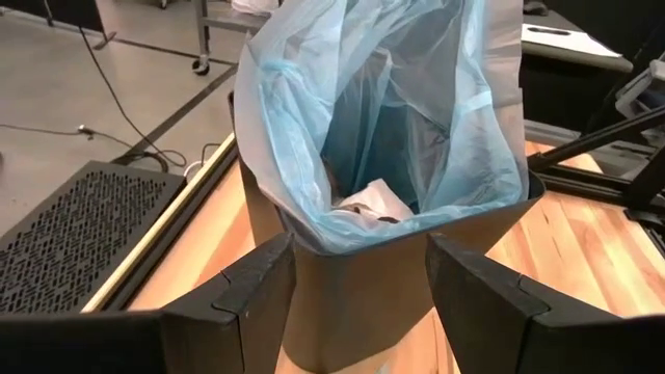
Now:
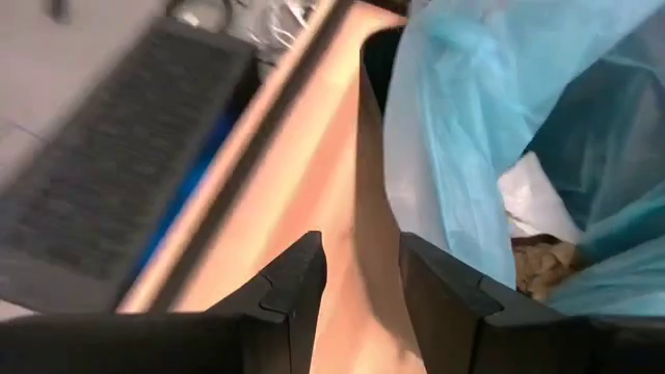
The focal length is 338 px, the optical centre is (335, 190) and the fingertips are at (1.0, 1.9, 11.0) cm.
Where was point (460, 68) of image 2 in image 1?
[277, 77]
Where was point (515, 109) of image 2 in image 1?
[316, 99]
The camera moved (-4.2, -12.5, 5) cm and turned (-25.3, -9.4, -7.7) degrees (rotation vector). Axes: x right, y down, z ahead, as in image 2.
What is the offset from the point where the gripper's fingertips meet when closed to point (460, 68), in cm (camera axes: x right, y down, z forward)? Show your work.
In image 1: (277, 77)
Lens distortion: small
Without the rotation = (277, 77) rotated by (25.3, 9.4, 7.7) degrees = (357, -136)
Parallax in y = -136 - 68 = -204 px
Pixels from centre = -136 - 190 = -326 px
Depth = (focal length * move down - pixels from centre * move ahead) / parallax = (338 * (-12.5) - (-326) * 5) / (-204) = (-4225 - (-1630)) / (-204) = -2595 / (-204) = 12.7 cm
Right of the camera = (x - centre x) * depth / focal length = (460 - 335) * 12.7 / 338 = 4.7 cm
Down from the camera = (y - centre y) * depth / focal length = (68 - 190) * 12.7 / 338 = -4.6 cm
Offset = (right, down, depth) - fingertips = (4.7, -4.6, 12.7) - (1.0, 1.9, 11.0) = (3.7, -6.5, 1.7) cm
Between the fingers? no
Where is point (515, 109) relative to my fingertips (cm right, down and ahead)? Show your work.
In image 1: (316, 99)
Lens distortion: small
Without the rotation = (316, 99) rotated by (25.3, 9.4, 7.7) degrees = (403, -97)
Parallax in y = -97 - 109 = -206 px
Pixels from centre = -97 - 190 = -287 px
Depth = (focal length * move down - pixels from centre * move ahead) / parallax = (338 * (-12.5) - (-287) * 5) / (-206) = (-4225 - (-1435)) / (-206) = -2790 / (-206) = 13.5 cm
Right of the camera = (x - centre x) * depth / focal length = (515 - 335) * 13.5 / 338 = 7.2 cm
Down from the camera = (y - centre y) * depth / focal length = (109 - 190) * 13.5 / 338 = -3.2 cm
Offset = (right, down, depth) - fingertips = (7.2, -3.2, 13.5) - (1.0, 1.9, 11.0) = (6.2, -5.1, 2.5) cm
Between the fingers? no
